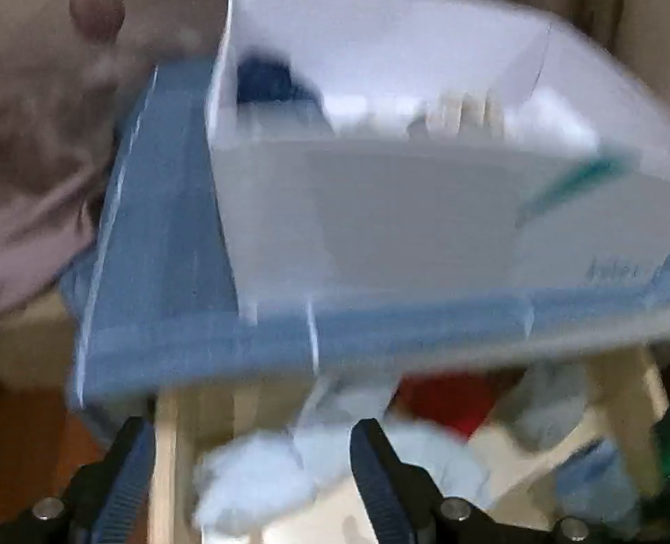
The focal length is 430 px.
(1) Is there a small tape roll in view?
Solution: No
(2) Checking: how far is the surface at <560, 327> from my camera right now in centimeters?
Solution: ~24.3 centimetres
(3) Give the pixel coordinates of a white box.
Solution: <395, 214>
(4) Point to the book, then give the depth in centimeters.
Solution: Not in this picture
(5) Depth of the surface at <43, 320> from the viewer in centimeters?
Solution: ~47.4 centimetres
